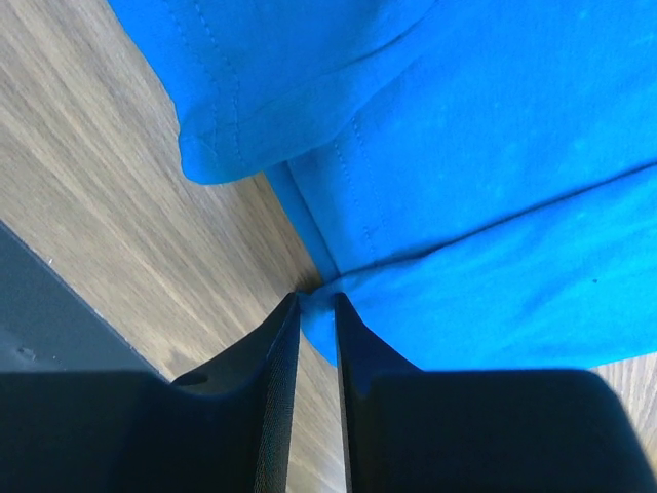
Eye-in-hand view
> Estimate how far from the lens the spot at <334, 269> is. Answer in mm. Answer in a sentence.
Along the camera's viewing axis, the spot at <334, 269> is 144 millimeters out.
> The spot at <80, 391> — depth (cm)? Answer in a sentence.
Along the camera's viewing axis, the spot at <80, 391> is 3.4 centimeters out.
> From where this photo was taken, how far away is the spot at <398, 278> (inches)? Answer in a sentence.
The spot at <398, 278> lies at roughly 5.6 inches from the camera.
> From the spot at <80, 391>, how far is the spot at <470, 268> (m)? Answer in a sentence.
Taking depth into account, the spot at <80, 391> and the spot at <470, 268> are 0.128 meters apart.
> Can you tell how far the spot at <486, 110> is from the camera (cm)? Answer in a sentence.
From where the picture was taken, the spot at <486, 110> is about 10.6 centimeters away.
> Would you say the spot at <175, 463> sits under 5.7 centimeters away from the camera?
yep
